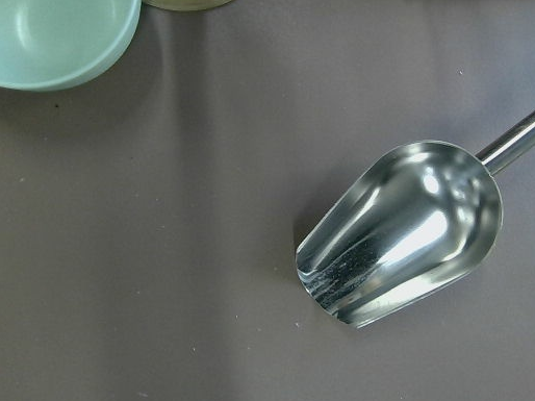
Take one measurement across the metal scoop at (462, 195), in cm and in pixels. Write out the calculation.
True size ≈ 8.3 cm
Edges: (411, 144), (498, 231)
Apparent size = √((498 − 411)² + (231 − 144)²) = 123 px
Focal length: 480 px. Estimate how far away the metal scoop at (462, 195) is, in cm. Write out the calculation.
Distance from the camera = focal length × true size ÷ apparent size = 480 × 8.3 ÷ 123 = 32.4 cm
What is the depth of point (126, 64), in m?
0.355
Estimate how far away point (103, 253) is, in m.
0.345
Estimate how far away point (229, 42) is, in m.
0.361
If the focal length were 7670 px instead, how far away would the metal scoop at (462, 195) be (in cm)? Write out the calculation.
Distance from the camera = focal length × true size ÷ apparent size = 7670 × 8.3 ÷ 123 = 517.6 cm
